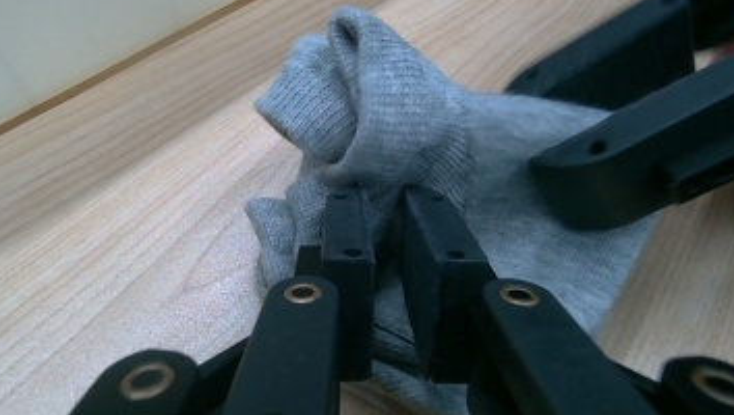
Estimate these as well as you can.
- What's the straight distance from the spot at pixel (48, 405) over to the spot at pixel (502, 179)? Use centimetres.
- About 11 centimetres, straight-line.
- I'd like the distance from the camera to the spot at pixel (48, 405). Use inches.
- 4 inches, roughly.
